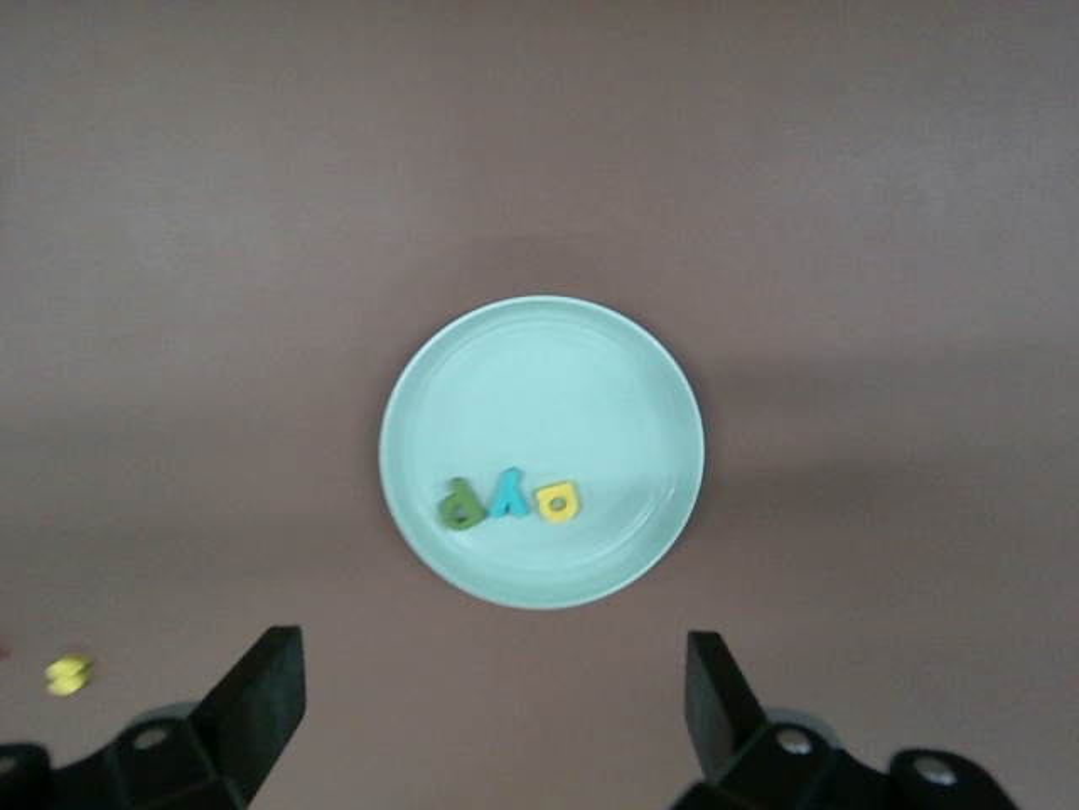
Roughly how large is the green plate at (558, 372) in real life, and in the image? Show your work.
Actual span ≈ 19.8 cm
Opposite edges: (378, 452), (703, 452)
Span in the image = 703 − 378 = 325 px
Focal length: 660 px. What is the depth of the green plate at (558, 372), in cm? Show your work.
Distance from the camera = focal length × actual span / span in the image = 660 × 19.8 / 325 = 40.2 cm
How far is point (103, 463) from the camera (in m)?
0.426
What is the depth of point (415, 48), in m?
0.378
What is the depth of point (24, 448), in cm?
42.4
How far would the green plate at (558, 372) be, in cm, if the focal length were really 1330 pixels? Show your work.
Distance from the camera = focal length × actual span / span in the image = 1330 × 19.8 / 325 = 81.0 cm
